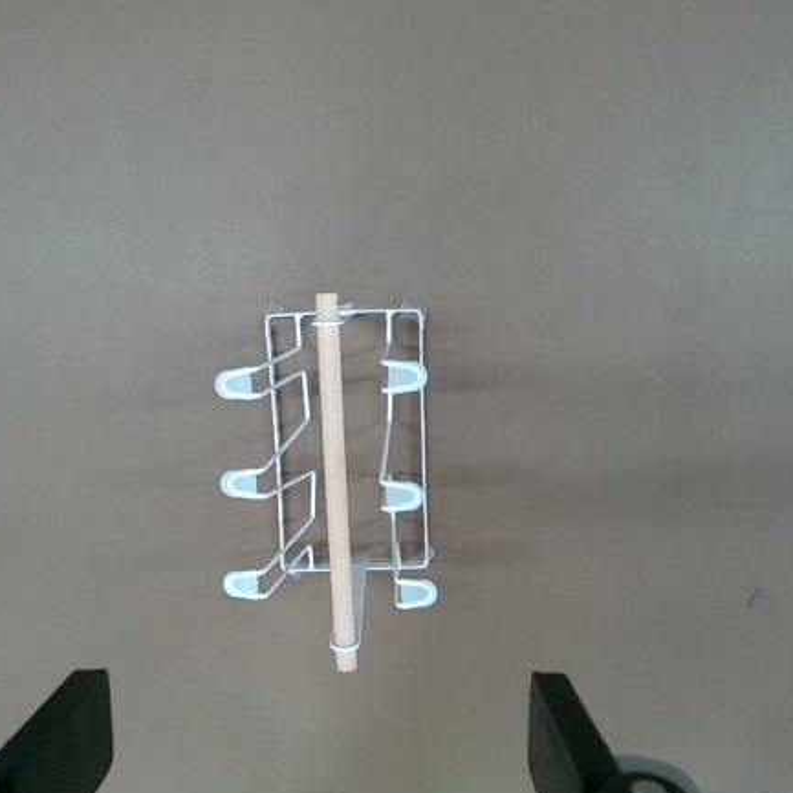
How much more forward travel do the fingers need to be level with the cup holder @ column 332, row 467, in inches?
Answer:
~11.3 inches
